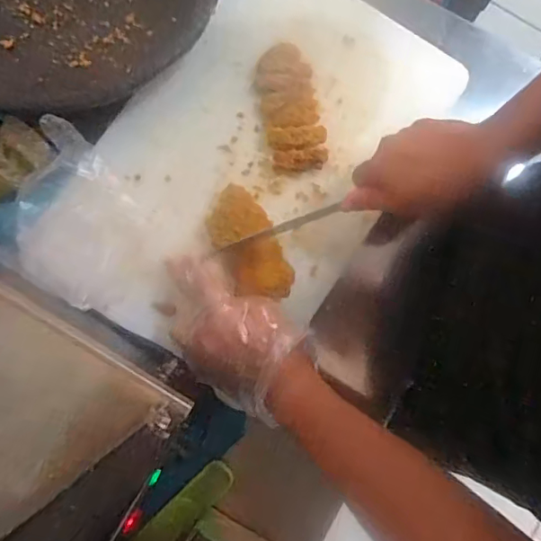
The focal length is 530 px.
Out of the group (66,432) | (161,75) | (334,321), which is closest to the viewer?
(66,432)

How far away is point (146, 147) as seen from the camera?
1.887ft

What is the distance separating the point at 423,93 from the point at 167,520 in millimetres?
515

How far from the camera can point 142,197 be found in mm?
567

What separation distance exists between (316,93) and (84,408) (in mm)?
382

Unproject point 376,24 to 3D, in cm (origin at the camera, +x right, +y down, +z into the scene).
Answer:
(12.0, -27.8, 57.6)

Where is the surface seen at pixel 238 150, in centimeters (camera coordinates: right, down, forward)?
(-3.4, -13.2, 57.7)

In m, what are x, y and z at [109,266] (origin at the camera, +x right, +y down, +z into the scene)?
(-0.164, -0.006, 0.557)

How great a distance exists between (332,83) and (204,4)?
157 millimetres

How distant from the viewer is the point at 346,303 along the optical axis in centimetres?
78.6

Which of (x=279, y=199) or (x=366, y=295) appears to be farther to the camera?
(x=366, y=295)

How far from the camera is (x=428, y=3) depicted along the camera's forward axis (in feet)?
1.93

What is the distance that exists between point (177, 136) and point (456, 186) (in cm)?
30.3

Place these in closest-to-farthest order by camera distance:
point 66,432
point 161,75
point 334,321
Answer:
point 66,432, point 161,75, point 334,321

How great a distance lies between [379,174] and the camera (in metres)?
0.45

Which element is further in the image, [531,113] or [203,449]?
[203,449]

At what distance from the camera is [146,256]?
0.57m

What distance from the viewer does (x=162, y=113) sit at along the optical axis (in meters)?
0.58

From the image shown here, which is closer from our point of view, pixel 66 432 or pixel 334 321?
pixel 66 432

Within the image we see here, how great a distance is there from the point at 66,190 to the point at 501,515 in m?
0.48

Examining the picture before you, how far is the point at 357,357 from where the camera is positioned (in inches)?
30.08

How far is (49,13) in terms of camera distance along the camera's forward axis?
0.55 meters

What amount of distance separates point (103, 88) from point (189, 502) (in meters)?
0.42
